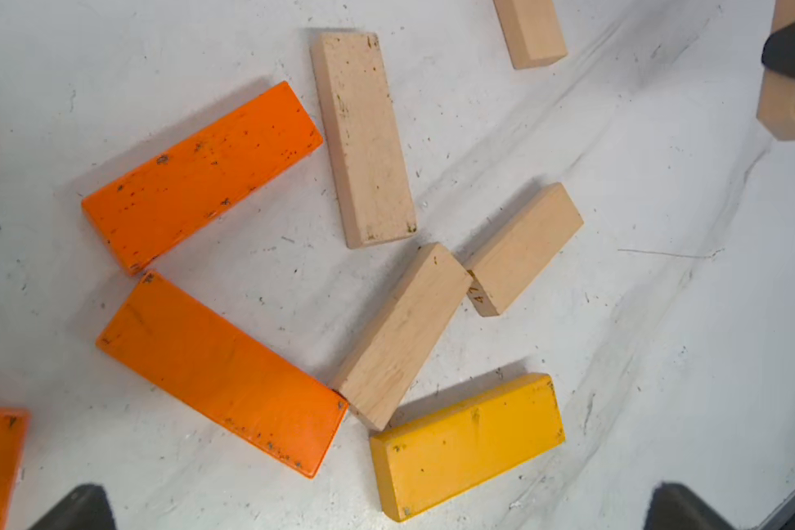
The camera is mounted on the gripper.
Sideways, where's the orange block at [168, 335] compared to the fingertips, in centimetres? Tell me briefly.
Approximately 6.6 centimeters to the left.
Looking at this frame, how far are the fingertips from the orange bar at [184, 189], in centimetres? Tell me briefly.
approx 13.4 centimeters
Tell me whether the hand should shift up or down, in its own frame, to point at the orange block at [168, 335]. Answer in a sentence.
It's down.
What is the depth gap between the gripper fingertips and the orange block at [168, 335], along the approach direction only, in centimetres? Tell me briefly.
Looks like 8.5 centimeters.
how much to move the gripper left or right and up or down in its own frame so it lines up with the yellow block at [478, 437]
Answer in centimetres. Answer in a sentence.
Move the gripper 5.0 centimeters to the right and 10.3 centimeters down.
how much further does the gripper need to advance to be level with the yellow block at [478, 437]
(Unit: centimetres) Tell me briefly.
10.3 centimeters or so.
